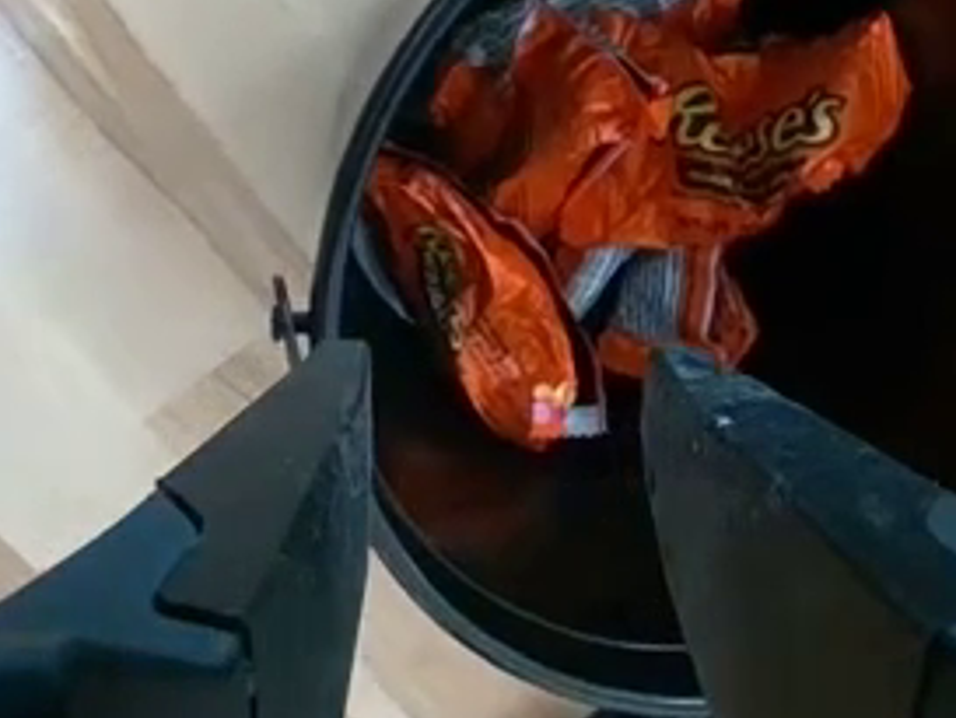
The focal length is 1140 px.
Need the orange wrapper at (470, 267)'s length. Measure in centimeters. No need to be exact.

7 cm.

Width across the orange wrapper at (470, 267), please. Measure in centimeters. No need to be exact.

3 cm.

